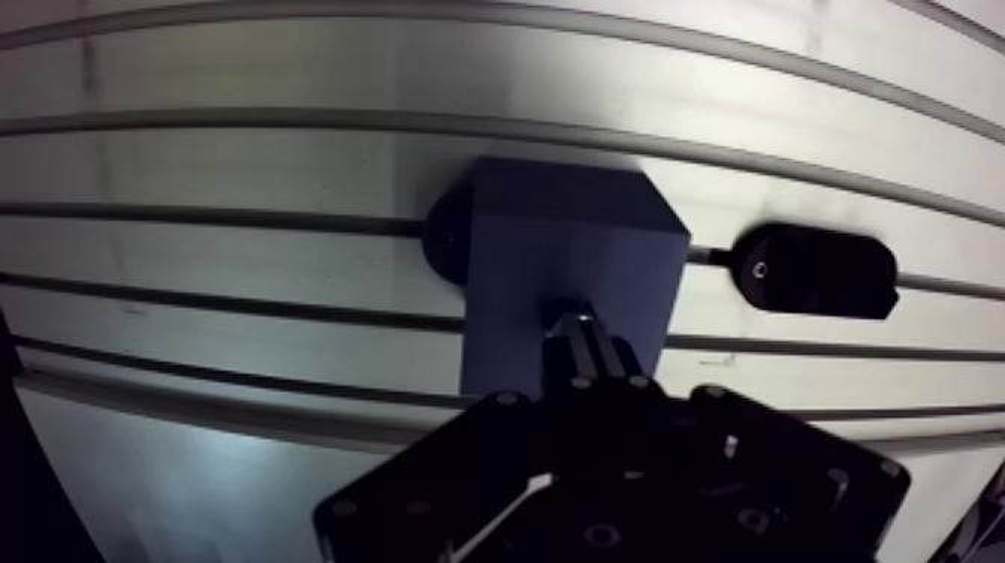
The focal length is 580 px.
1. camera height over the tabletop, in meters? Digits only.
0.241
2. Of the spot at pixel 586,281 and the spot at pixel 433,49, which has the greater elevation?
spot at pixel 586,281
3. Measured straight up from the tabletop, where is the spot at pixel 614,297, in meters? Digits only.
0.070
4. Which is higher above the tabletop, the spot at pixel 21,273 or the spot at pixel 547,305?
spot at pixel 547,305
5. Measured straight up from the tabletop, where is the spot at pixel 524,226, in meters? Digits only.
0.069
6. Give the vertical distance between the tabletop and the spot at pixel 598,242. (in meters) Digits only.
0.069
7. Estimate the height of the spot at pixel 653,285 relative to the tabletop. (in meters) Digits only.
0.069
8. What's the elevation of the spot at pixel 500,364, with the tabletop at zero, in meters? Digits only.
0.071
